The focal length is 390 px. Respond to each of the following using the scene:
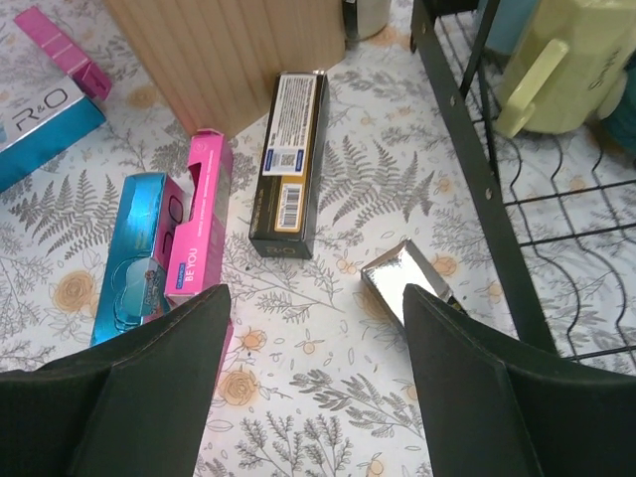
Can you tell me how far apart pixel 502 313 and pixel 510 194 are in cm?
10.9

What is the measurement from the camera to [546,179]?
0.349m

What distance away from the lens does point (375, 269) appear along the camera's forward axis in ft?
0.969

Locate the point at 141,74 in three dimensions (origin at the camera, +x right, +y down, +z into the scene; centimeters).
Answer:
(-21.7, -20.7, 47.4)

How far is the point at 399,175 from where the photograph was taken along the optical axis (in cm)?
37.3

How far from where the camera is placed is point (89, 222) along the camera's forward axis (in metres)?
0.394

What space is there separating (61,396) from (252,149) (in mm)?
374

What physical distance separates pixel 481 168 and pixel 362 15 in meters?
0.229

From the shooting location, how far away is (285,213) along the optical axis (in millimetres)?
324

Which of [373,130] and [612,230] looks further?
[373,130]

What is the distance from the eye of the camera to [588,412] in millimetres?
49

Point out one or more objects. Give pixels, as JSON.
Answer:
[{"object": "silver carton", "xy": [402, 278]}]

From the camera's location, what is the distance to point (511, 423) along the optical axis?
6.6 centimetres

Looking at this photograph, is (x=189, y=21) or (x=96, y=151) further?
(x=96, y=151)

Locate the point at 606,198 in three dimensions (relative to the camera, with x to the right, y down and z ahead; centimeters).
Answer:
(24.9, -3.9, 33.3)

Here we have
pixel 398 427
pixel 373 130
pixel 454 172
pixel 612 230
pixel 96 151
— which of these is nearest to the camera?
pixel 398 427

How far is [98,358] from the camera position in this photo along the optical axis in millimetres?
77

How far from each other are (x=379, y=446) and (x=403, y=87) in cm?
34.5
